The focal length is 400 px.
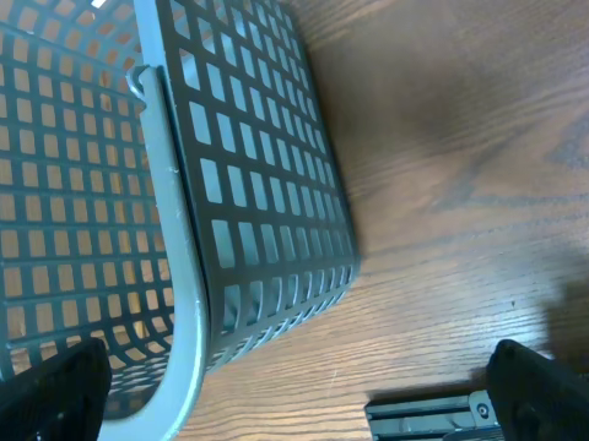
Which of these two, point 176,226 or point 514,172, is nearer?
point 176,226

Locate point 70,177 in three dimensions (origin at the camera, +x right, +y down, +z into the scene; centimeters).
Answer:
(-20.0, -3.9, 35.4)

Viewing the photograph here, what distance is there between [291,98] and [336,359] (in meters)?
0.27

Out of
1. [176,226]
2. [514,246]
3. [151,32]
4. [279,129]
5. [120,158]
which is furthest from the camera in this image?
[120,158]

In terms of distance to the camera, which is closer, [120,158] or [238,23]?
[238,23]

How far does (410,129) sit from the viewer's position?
394 millimetres

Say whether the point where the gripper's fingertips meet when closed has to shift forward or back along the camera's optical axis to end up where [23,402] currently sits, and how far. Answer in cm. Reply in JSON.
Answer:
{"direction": "back", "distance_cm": 2.7}

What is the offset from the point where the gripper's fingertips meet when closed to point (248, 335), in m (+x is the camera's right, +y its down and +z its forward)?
(-0.022, 0.023, 0.103)

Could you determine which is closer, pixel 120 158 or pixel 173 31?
pixel 173 31

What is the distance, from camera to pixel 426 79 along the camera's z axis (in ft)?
1.27

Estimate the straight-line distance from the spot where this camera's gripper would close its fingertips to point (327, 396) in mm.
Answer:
372

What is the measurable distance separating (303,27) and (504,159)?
272 mm

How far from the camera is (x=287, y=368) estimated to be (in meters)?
0.46

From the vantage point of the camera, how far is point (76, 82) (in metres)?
0.39

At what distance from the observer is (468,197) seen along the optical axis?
363 mm

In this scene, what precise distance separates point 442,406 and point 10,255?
0.37m

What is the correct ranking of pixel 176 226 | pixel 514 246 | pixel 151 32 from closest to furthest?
pixel 176 226 → pixel 151 32 → pixel 514 246

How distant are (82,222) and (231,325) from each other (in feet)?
0.77

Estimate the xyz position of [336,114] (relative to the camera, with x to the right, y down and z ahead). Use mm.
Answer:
(46, -117, 438)

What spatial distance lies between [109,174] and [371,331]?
30.6 centimetres

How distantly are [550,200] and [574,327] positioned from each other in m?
0.10

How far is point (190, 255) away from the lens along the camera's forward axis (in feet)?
0.54

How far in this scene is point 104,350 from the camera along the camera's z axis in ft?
0.32

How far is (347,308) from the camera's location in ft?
1.38

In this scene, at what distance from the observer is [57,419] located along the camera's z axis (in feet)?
0.26

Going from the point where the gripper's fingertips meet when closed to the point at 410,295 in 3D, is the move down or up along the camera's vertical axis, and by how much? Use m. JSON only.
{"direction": "down", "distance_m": 0.040}

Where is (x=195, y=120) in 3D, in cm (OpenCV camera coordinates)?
(-4.9, -5.0, 19.9)
